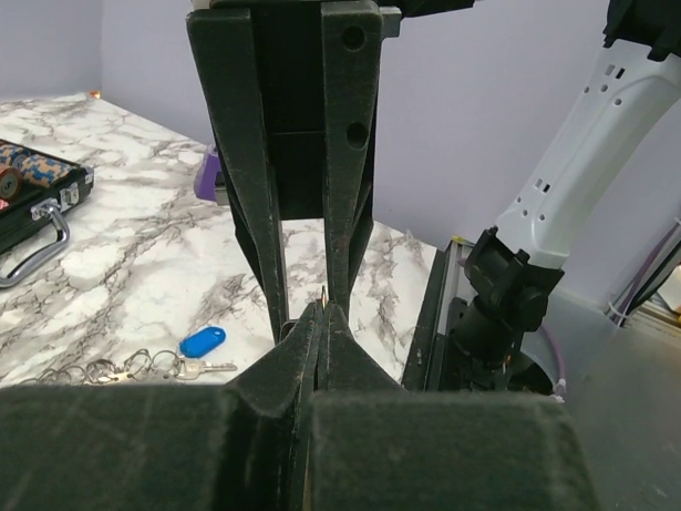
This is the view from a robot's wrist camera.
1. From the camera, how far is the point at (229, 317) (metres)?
0.434m
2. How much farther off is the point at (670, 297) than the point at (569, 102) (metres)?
0.208m
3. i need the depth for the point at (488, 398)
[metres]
0.033m
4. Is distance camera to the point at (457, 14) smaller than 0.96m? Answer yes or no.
yes
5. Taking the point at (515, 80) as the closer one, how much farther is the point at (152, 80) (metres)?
0.175m
